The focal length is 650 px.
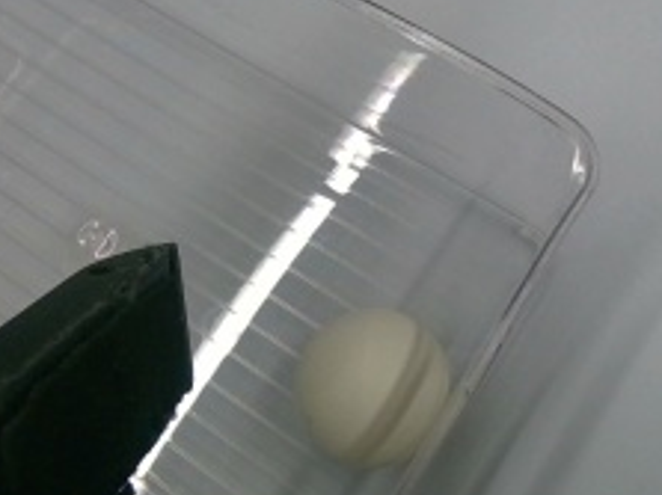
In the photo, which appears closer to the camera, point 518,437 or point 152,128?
point 518,437

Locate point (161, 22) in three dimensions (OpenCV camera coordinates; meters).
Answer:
(-0.060, -0.082, 0.246)

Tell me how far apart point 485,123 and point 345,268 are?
6.7 centimetres

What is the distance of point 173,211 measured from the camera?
0.23 meters

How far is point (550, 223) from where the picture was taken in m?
0.20

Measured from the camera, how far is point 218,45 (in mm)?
239

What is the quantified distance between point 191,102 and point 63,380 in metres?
0.18

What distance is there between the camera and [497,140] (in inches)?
8.15

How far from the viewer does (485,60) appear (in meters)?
0.21

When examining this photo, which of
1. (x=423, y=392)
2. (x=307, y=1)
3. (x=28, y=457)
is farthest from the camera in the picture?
(x=307, y=1)

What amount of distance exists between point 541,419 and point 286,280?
0.09 metres

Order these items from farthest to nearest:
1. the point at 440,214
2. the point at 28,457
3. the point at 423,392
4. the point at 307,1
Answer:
the point at 307,1 → the point at 440,214 → the point at 423,392 → the point at 28,457

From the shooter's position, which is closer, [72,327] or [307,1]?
[72,327]

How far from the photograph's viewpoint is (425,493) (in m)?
0.19

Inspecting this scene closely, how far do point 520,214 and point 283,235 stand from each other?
0.08 metres

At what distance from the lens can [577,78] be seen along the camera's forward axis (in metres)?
0.20

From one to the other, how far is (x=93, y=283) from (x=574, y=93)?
17.2 centimetres

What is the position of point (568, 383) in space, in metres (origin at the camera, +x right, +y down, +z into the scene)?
(0.072, 0.042, 0.187)

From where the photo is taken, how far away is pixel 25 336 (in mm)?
71

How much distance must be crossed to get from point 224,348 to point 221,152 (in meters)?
0.07

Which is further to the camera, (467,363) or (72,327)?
(467,363)

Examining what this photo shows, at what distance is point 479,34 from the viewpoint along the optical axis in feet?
0.71

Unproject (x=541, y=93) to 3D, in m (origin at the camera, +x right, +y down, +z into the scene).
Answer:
(0.071, -0.052, 0.207)
